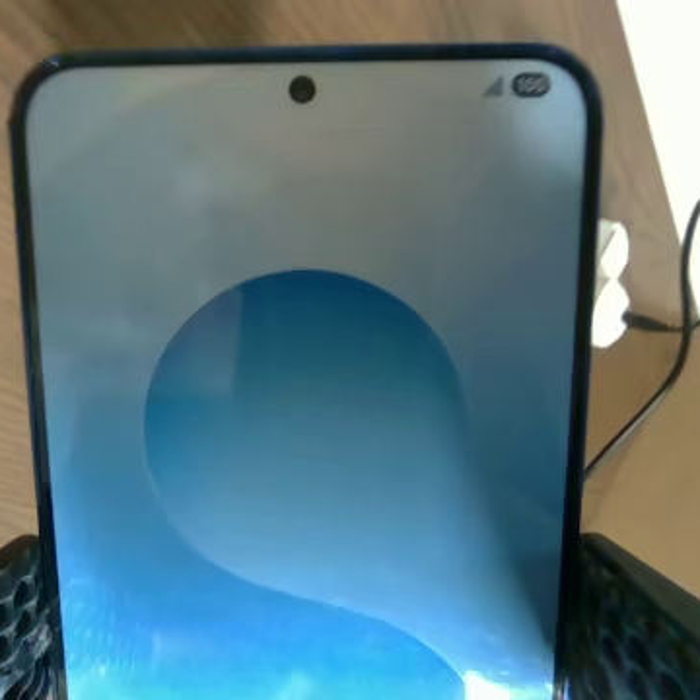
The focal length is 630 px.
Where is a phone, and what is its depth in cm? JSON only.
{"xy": [306, 212], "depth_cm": 7.9}
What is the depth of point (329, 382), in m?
0.084
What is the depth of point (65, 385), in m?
0.085
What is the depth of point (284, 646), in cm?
9.1
